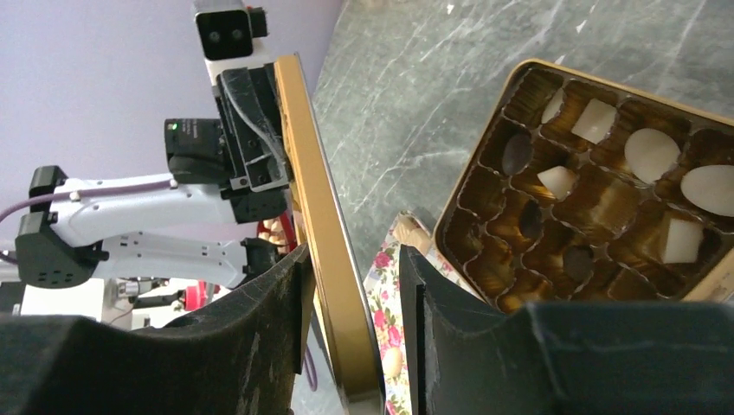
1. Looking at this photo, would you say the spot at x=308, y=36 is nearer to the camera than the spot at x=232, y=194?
No
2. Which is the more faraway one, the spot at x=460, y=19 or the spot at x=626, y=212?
The spot at x=460, y=19
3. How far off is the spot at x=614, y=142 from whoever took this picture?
0.240 m
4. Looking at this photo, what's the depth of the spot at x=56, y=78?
0.609 m
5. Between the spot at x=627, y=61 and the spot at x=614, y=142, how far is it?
0.080 m
